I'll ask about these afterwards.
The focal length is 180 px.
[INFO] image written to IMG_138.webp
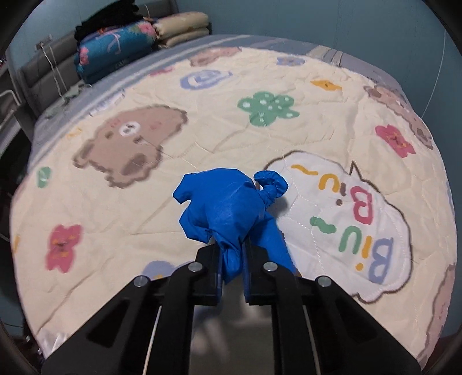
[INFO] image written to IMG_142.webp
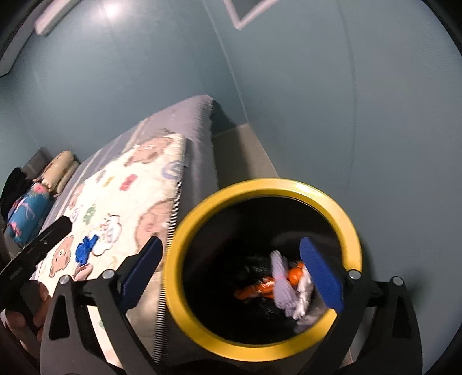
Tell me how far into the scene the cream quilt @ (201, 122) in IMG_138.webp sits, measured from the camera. It's 24.9 centimeters away.
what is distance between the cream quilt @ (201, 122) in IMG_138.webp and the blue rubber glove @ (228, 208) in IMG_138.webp About 18.9 centimeters, straight-line.
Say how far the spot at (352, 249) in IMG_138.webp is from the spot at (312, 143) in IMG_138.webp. That's roughly 13.5 centimeters.
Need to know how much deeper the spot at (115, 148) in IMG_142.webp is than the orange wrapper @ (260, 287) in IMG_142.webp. The spot at (115, 148) in IMG_142.webp is 85.6 centimeters farther back.
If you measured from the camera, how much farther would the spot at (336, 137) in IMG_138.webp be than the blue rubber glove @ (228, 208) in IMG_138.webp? By about 10.5 centimeters.
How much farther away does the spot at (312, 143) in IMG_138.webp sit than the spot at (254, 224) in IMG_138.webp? Estimated 9.5 centimeters.
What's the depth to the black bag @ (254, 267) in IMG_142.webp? Looks like 36.2 centimeters.
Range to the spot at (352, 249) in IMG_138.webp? Its depth is about 12.5 centimeters.
